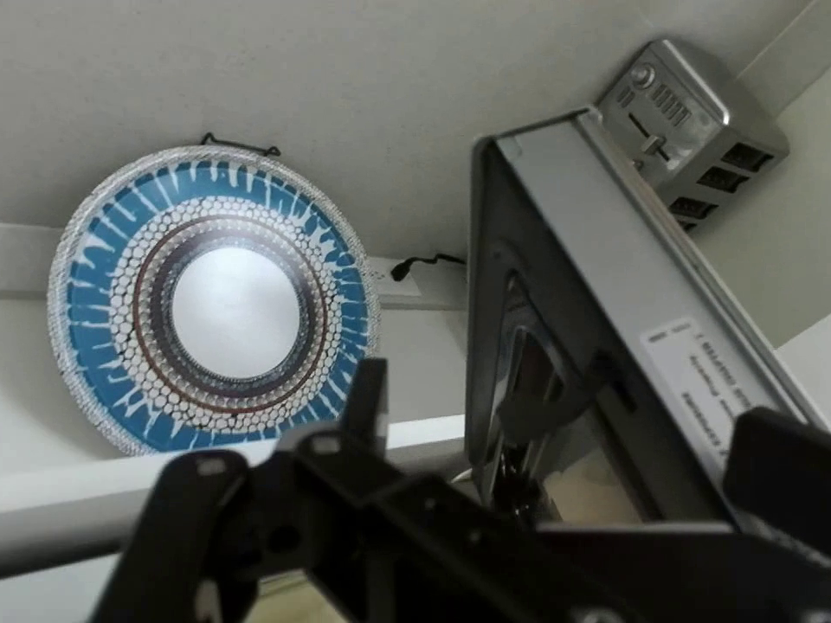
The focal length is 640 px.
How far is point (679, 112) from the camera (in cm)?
93.8
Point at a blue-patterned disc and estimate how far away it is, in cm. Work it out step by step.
Pixel: (214, 301)
Edges: (49, 316), (365, 274)
Span in pixels = √((365 − 49)² + (316 − 274)²) = 319 px
Physical span ≈ 41.0 cm
Depth = focal length × physical span ÷ span in pixels = 640 × 41.0 ÷ 319 = 82.3 cm
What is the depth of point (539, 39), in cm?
87.2
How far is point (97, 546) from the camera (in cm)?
36.6
